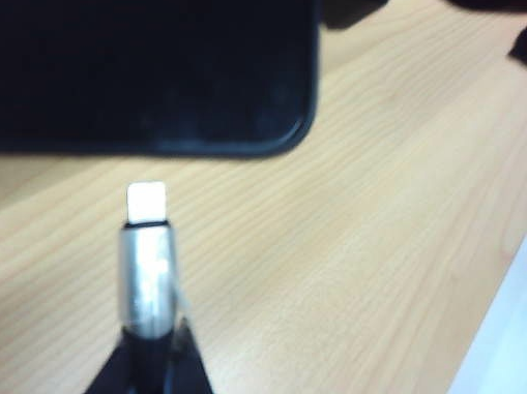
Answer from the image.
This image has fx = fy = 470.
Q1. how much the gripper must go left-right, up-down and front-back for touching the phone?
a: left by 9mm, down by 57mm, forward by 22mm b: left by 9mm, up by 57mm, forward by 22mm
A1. b

